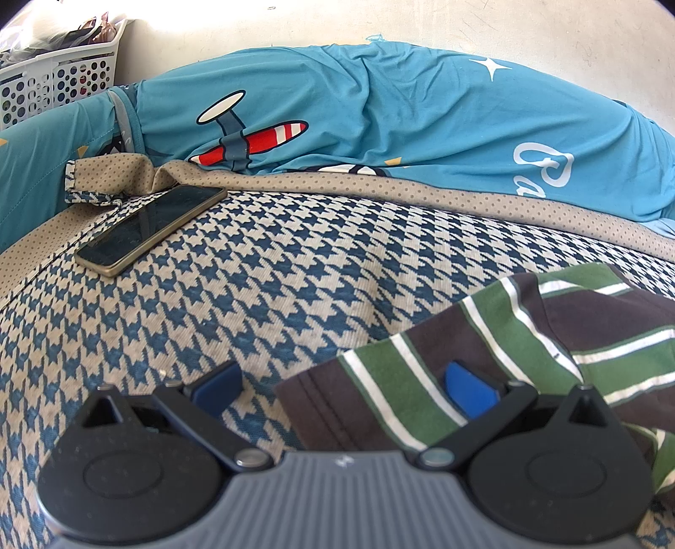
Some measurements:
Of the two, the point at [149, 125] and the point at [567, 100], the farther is the point at [149, 125].
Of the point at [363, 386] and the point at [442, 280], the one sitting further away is the point at [442, 280].
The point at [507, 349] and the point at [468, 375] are 58 mm apart.
